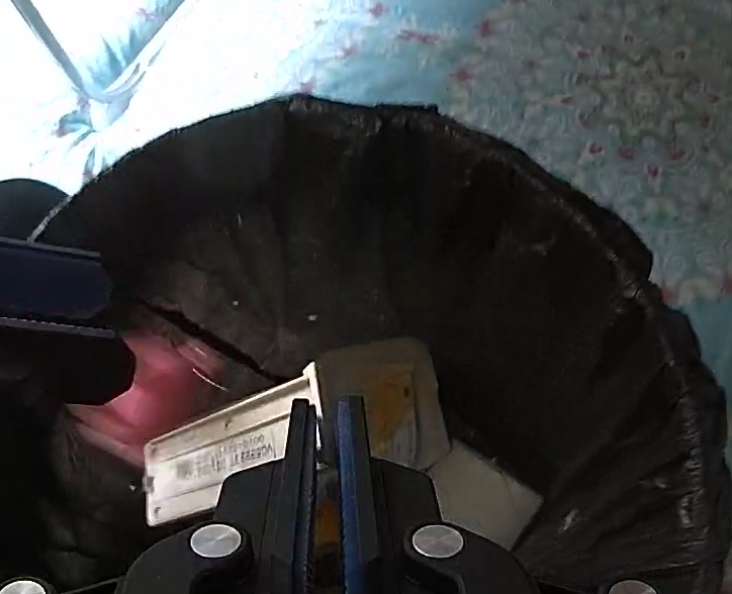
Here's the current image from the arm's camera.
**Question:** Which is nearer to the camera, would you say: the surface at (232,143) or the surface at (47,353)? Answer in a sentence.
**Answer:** For the surface at (232,143) versus the surface at (47,353), closer to the camera is the surface at (47,353).

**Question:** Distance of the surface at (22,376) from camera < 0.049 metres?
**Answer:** no

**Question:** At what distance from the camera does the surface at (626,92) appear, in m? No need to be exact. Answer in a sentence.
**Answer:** The depth of the surface at (626,92) is 0.32 metres.

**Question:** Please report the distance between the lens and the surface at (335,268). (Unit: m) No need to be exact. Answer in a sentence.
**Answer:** In camera coordinates, the surface at (335,268) has a depth of 0.22 metres.

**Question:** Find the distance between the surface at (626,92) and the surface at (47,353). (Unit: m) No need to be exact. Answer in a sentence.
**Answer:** The distance from the surface at (626,92) to the surface at (47,353) is 0.32 metres.

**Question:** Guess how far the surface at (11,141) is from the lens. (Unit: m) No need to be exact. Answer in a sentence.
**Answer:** In camera coordinates, the surface at (11,141) has a depth of 0.48 metres.

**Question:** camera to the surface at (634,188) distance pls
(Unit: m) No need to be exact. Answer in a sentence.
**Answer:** Relative to the camera, the surface at (634,188) sits at a depth of 0.30 metres.

